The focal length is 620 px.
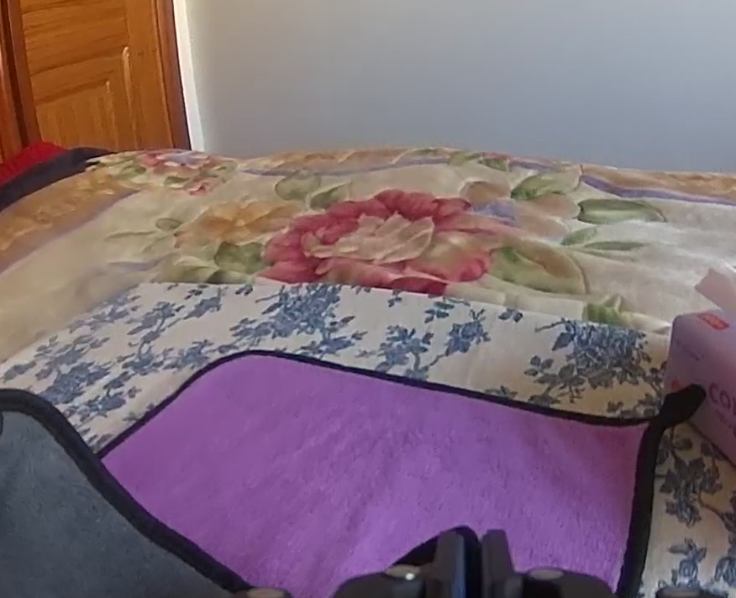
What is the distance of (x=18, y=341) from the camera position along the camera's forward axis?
55.8cm

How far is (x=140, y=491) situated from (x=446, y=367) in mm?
200

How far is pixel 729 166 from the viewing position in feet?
4.289

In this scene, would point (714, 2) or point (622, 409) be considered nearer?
point (622, 409)

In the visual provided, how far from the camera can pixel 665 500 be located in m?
0.255

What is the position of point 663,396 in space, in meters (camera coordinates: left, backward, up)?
(-0.170, -0.328, -0.053)

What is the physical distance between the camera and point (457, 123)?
1615 millimetres

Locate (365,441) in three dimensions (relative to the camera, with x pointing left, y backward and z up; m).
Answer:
(0.002, -0.318, -0.073)

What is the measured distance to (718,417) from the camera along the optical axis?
10.75 inches

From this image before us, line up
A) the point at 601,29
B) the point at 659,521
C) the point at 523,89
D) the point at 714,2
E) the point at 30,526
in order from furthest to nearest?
1. the point at 523,89
2. the point at 601,29
3. the point at 714,2
4. the point at 659,521
5. the point at 30,526

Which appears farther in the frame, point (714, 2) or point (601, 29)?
point (601, 29)

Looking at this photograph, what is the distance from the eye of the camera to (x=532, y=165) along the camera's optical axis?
0.787 metres

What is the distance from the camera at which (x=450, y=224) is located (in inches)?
26.34

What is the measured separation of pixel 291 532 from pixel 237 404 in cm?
11.8

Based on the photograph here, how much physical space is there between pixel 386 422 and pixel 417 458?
0.037m

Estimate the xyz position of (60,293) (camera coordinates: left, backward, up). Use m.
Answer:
(0.349, -0.643, 0.018)

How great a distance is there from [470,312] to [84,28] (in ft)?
5.388

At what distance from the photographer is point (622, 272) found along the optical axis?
52.4 cm

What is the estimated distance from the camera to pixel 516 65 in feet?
4.845

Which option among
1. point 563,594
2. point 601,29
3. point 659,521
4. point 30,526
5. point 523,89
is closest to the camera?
point 563,594

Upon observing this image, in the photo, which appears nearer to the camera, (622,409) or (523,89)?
(622,409)

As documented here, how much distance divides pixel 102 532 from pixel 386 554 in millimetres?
117

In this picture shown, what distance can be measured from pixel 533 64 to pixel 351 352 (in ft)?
4.205
